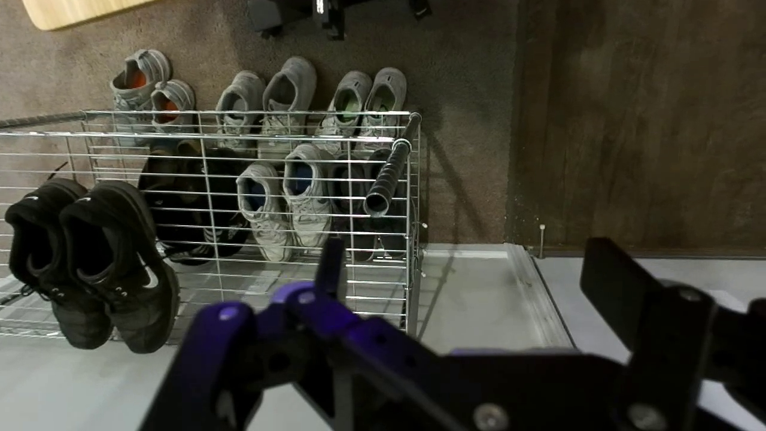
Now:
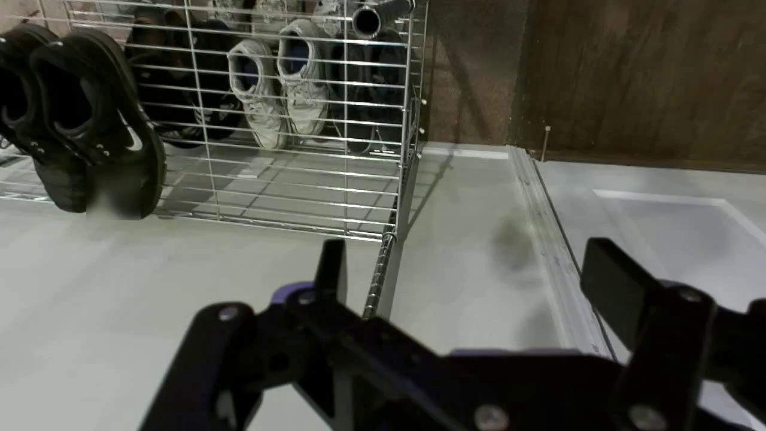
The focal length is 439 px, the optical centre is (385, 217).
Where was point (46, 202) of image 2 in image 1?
[56, 337]
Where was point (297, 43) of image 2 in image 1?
[300, 165]
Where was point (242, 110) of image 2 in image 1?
[249, 227]
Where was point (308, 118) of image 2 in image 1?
[313, 231]
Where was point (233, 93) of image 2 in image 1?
[241, 213]
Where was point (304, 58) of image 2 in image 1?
[308, 178]
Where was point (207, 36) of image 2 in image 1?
[216, 162]
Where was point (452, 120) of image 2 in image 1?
[449, 222]
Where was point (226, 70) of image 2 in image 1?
[235, 192]
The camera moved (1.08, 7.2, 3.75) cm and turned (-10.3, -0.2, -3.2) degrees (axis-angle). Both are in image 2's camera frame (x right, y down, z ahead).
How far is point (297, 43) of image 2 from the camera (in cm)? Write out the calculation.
Same point in image 1: (300, 165)
Lens distortion: small
Corrected for the turn = (300, 165) rotated by (10.3, 0.2, 3.2) degrees = (304, 78)
Disparity in y = 78 - 43 = 35 px
Pixels from centre = 78 - 217 = -139 px
Depth = (focal length * move down - pixels from centre * move ahead) / disparity = (439 * 7.2 - (-139) * 3.75) / 35 = (3160.8 - (-521.25)) / 35 = 3682.05 / 35 = 105.2 cm
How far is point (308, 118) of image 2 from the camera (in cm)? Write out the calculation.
Same point in image 1: (313, 231)
Lens distortion: small
Corrected for the turn = (313, 231) rotated by (10.3, 0.2, 3.2) degrees = (315, 148)
Disparity in y = 148 - 118 = 30 px
Pixels from centre = 148 - 217 = -69 px
Depth = (focal length * move down - pixels from centre * move ahead) / disparity = (439 * 7.2 - (-69) * 3.75) / 30 = (3160.8 - (-258.75)) / 30 = 3419.55 / 30 = 114.0 cm
